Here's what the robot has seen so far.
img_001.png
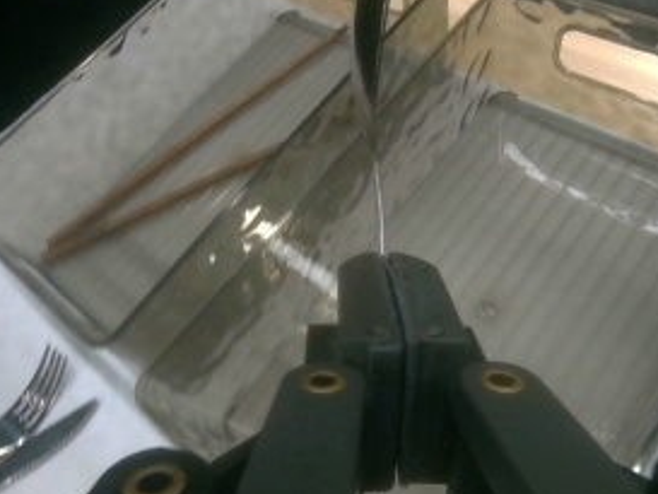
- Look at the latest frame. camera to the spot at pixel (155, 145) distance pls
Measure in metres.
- Approximately 0.368 meters.
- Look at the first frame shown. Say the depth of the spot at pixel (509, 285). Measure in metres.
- Approximately 0.263 meters.
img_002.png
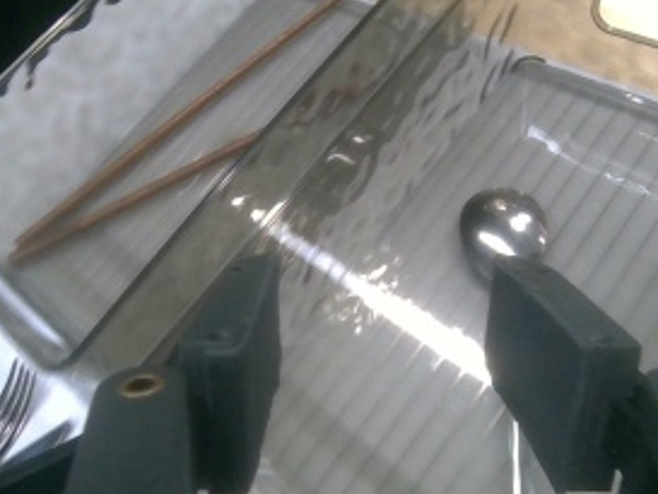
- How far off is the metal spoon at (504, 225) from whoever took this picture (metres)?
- Approximately 0.231 meters.
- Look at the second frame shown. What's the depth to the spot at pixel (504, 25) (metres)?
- Approximately 0.255 meters.
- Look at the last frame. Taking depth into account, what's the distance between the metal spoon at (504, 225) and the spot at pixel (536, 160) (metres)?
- Approximately 0.044 meters.
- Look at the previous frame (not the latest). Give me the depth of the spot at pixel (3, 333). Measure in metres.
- Approximately 0.321 meters.
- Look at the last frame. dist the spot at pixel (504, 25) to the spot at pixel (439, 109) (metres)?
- Approximately 0.057 meters.
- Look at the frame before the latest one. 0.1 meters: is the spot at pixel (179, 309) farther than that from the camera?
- Yes.
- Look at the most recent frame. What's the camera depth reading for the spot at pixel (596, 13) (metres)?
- Approximately 0.232 meters.
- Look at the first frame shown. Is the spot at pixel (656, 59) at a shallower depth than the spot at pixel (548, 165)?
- Yes.
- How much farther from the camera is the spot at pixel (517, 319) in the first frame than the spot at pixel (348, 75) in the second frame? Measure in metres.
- 0.044 meters.
